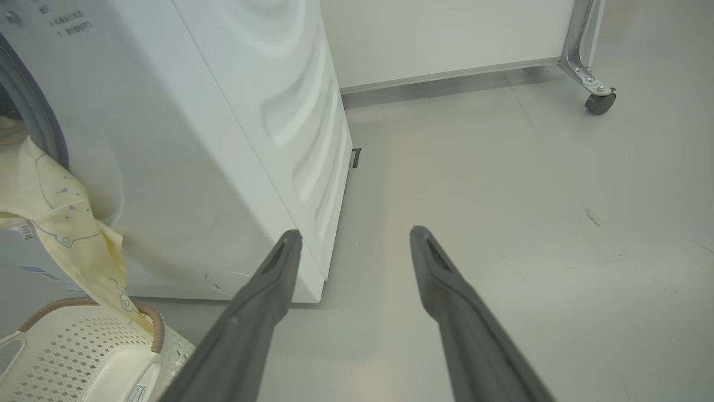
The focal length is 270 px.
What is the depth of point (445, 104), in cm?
82.7
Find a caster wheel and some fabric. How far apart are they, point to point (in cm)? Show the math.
Caster wheel: pixel (598, 104), depth: about 64.1 cm
Fabric: pixel (63, 215), depth: about 28.0 cm
Difference in the image plane: about 94.3 cm
Depth difference = 64.1 - 28.0 = 36.1 cm
Straight-line distance = sqrt(difference in the image plane^2 + depth difference^2) = sqrt(94.3^2 + 36.1^2) = 101.0 cm
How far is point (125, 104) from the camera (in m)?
0.193
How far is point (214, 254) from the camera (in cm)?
34.9
